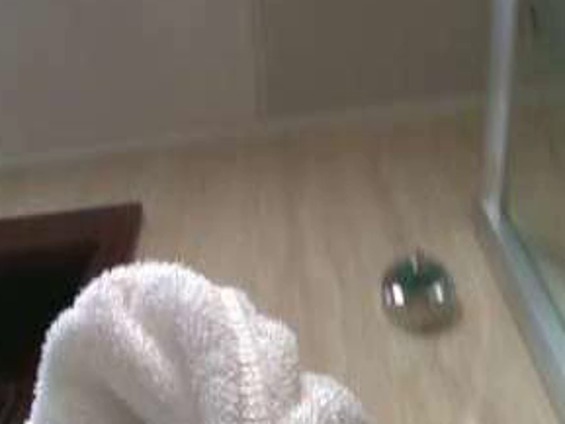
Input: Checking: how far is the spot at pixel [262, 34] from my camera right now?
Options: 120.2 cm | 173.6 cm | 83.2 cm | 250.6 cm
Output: 120.2 cm
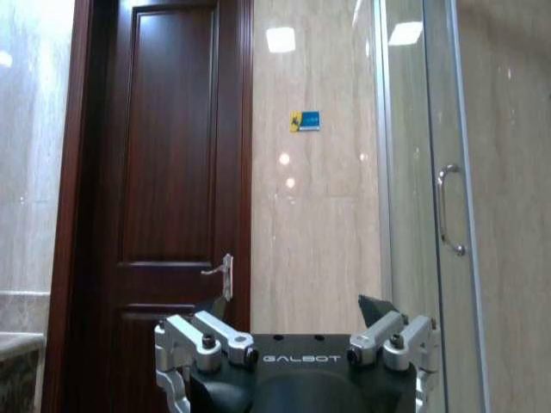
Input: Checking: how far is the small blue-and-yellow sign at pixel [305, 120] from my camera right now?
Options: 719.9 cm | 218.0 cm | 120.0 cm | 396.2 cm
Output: 120.0 cm
